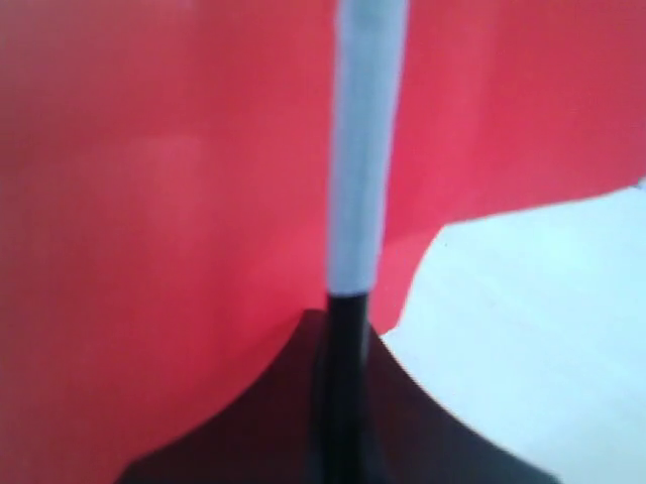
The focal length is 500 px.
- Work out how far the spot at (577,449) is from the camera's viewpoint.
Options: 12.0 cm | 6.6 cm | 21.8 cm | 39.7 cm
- 21.8 cm
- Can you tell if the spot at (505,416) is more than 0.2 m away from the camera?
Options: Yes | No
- Yes
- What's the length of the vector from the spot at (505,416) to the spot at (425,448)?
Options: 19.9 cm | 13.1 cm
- 19.9 cm
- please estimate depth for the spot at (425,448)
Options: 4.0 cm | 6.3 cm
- 6.3 cm
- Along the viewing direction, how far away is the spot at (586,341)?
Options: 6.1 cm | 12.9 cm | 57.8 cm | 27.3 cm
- 27.3 cm
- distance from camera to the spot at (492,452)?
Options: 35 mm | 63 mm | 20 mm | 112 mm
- 63 mm
